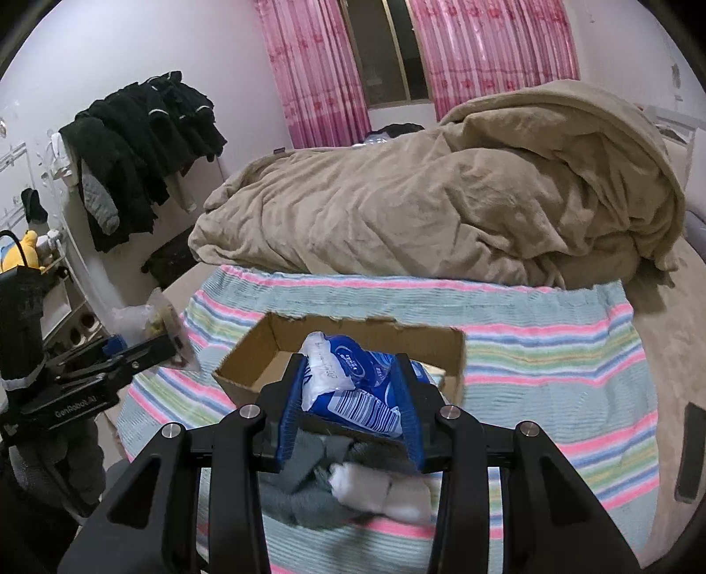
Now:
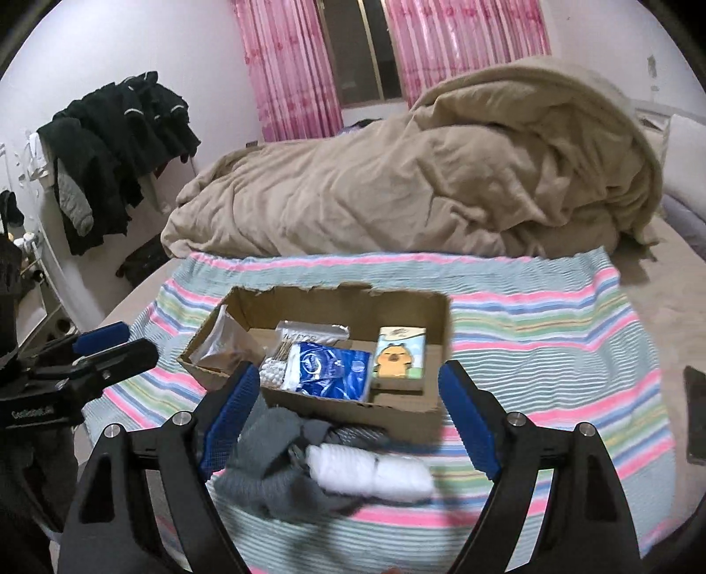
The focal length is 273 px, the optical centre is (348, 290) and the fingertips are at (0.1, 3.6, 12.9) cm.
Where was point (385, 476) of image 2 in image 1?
[395, 496]
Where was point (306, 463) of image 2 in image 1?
[329, 482]
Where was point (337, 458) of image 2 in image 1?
[356, 479]
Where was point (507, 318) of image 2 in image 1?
[522, 351]
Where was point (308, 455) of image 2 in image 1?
[331, 474]
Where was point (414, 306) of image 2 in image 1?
[433, 341]
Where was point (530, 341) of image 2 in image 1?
[540, 375]
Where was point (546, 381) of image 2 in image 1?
[550, 417]
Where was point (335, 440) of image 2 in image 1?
[355, 461]
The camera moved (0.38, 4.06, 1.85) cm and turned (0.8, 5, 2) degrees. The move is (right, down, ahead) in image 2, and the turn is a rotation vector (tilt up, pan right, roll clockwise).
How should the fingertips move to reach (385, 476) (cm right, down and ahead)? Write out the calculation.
In image 1: (395, 496)
Lens distortion: too large to triangulate
Depth by eye ≈ 15.0 cm
Right of the camera ≈ 2.5 cm
Down from the camera ≈ 12.4 cm
Offset = (right, down, depth) − fingertips = (2.5, 12.4, 15.0) − (0.1, 3.6, 12.9) = (2.4, 8.8, 2.1) cm
Between the fingers? no
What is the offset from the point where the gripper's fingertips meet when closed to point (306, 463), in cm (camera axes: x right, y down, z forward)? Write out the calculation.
In image 1: (329, 482)
Lens distortion: too large to triangulate
Depth by eye ≈ 15.2 cm
Right of the camera ≈ -2.8 cm
Down from the camera ≈ 11.5 cm
Offset = (right, down, depth) − fingertips = (-2.8, 11.5, 15.2) − (0.1, 3.6, 12.9) = (-2.9, 7.9, 2.3) cm
Between the fingers? no
